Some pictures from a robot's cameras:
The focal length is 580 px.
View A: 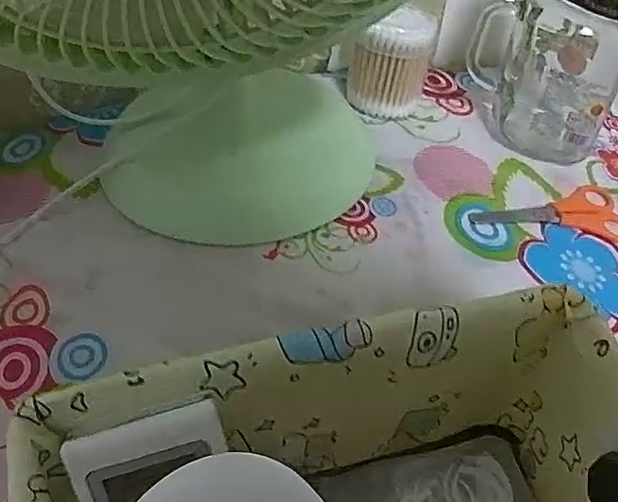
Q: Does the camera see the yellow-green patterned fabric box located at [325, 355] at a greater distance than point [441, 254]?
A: no
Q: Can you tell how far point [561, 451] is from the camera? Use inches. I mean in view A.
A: about 7.7 in
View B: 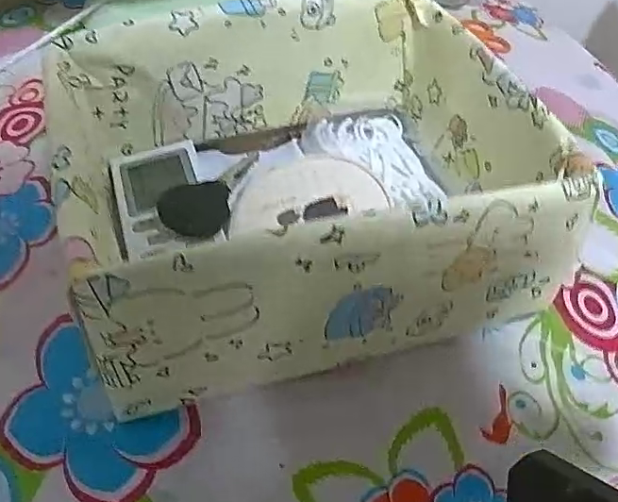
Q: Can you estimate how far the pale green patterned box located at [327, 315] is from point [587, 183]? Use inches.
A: about 4.4 in
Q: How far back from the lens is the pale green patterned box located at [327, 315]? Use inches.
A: about 8.0 in
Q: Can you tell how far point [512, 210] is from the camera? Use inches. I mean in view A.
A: about 14.2 in
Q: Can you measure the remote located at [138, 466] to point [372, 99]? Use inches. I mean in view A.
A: about 13.2 in
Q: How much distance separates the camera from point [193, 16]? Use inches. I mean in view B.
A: about 10.1 in
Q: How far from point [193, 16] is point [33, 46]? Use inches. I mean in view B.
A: about 9.1 in
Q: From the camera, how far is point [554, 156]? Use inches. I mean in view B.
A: about 8.9 in
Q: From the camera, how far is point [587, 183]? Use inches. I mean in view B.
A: about 7.9 in
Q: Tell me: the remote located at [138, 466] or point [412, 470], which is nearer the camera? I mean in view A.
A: the remote located at [138, 466]
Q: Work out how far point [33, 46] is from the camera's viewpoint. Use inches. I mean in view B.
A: about 16.2 in
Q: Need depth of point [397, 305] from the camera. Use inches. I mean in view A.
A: about 11.8 in
